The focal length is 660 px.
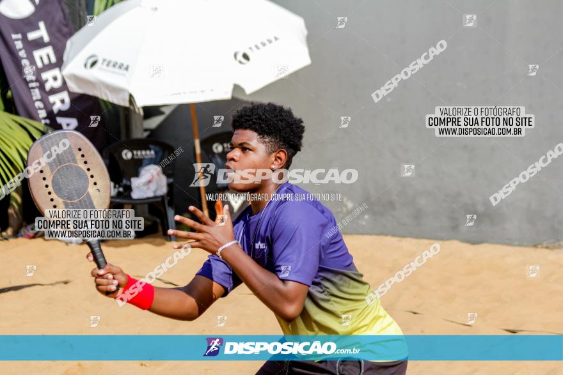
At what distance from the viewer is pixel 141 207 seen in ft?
26.2

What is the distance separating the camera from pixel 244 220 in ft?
9.37

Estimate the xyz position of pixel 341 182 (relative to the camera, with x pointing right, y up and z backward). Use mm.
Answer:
(677, 58, -7418)

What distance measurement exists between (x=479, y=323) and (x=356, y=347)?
2789 millimetres

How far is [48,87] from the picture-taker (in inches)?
299

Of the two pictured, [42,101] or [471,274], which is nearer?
[471,274]

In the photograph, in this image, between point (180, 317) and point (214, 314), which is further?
point (214, 314)

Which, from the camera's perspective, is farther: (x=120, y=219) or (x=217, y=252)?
(x=120, y=219)

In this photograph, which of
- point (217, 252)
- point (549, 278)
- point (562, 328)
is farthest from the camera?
point (549, 278)

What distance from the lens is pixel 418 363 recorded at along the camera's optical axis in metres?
4.39

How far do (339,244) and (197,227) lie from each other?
1.98 ft

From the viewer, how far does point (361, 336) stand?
2.58 m

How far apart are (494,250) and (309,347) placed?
15.4ft

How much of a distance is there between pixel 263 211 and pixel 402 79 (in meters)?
4.81

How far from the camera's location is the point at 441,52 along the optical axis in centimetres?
696

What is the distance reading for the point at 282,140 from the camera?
2.80 m

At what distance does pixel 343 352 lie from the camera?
2.58 m

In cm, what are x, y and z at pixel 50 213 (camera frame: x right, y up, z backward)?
(-97, -11, -275)

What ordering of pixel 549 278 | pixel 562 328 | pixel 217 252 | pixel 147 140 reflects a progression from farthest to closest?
1. pixel 147 140
2. pixel 549 278
3. pixel 562 328
4. pixel 217 252

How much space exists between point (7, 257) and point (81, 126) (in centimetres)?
179

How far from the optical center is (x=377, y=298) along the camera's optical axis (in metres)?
2.74

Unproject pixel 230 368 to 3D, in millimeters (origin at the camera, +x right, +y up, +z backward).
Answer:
(-340, -1210, -4379)

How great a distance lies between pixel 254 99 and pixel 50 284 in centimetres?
310
